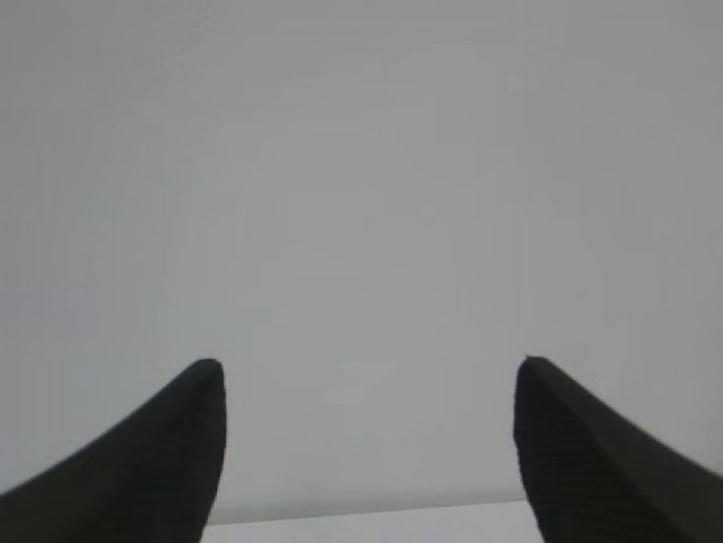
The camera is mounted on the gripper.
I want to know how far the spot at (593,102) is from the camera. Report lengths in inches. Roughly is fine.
20 inches, roughly.
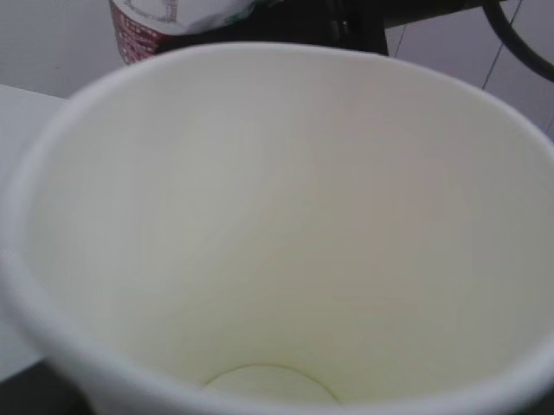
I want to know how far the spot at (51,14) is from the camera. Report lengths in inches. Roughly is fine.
26 inches, roughly.
